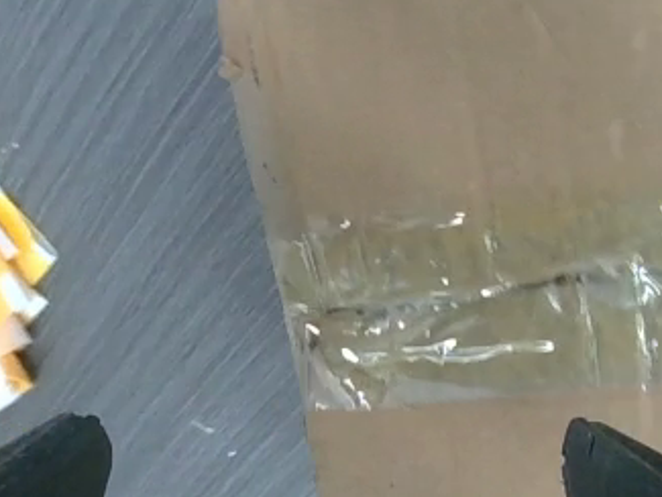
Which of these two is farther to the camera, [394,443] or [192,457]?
[192,457]

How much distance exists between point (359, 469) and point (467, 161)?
0.086 meters

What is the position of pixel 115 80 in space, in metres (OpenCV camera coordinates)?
(-0.085, -0.066, 0.327)

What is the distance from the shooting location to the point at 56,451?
12.2 centimetres

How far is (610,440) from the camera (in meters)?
0.123

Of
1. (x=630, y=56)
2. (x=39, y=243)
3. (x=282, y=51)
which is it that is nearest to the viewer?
(x=630, y=56)

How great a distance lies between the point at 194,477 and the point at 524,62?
25.3 centimetres

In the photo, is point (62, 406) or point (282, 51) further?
point (62, 406)

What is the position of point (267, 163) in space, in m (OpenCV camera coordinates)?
(-0.015, -0.020, 0.200)

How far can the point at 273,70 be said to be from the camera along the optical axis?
194 millimetres

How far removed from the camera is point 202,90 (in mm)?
316

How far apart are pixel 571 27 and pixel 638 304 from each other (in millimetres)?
62

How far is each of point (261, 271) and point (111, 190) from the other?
73 millimetres

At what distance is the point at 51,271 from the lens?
357mm

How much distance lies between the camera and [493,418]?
0.196m

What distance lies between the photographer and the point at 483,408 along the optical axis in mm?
196

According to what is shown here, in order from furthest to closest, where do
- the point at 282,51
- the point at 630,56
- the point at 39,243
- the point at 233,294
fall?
the point at 39,243 > the point at 233,294 > the point at 282,51 > the point at 630,56

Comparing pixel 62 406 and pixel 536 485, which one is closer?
pixel 536 485

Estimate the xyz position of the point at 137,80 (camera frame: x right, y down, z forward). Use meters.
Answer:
(-0.076, -0.065, 0.324)

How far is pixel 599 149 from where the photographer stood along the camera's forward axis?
0.175 m

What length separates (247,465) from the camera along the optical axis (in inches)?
13.60

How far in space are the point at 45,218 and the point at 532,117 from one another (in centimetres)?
24.2

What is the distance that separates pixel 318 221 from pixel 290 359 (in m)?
0.139
